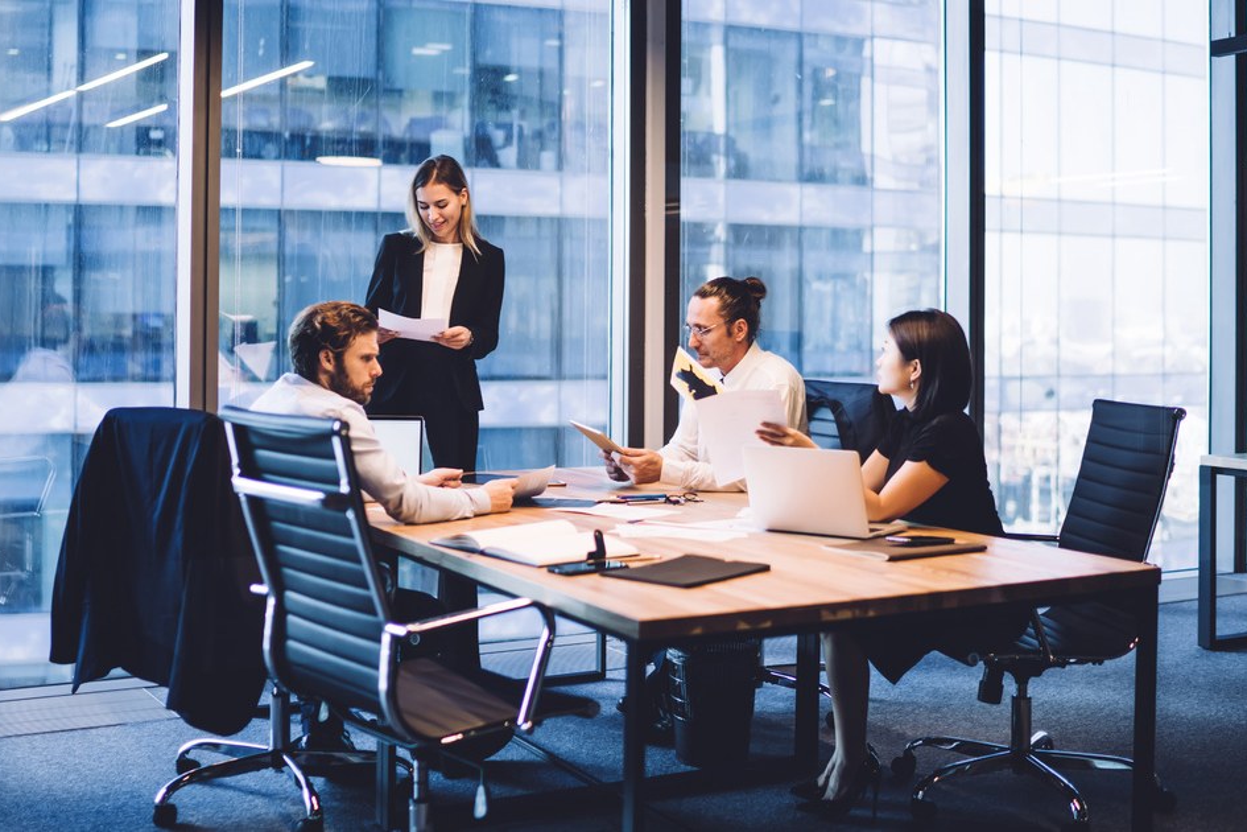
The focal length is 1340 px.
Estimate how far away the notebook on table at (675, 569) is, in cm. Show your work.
Edge pixels: (604, 571), (767, 571)
Real size ≈ 28.8 cm
Size in the image = 767 − 604 = 163 px
Depth = focal length × real size / size in the image = 1340 × 28.8 / 163 = 236.8 cm
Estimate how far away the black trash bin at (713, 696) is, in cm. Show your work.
Edge pixels: (713, 643), (713, 769)
Real size ≈ 33.3 cm
Size in the image = 769 − 643 = 126 px
Depth = focal length × real size / size in the image = 1340 × 33.3 / 126 = 354.1 cm
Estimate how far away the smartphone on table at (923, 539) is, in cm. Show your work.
Edge pixels: (885, 540), (955, 540)
Real size ≈ 14.3 cm
Size in the image = 955 − 885 = 70 px
Depth = focal length × real size / size in the image = 1340 × 14.3 / 70 = 273.7 cm
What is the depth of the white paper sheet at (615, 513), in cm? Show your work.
Edge pixels: (558, 508), (668, 516)
Real size ≈ 26.5 cm
Size in the image = √((668 − 558)² + (516 − 508)²) = 110 px
Depth = focal length × real size / size in the image = 1340 × 26.5 / 110 = 322.8 cm
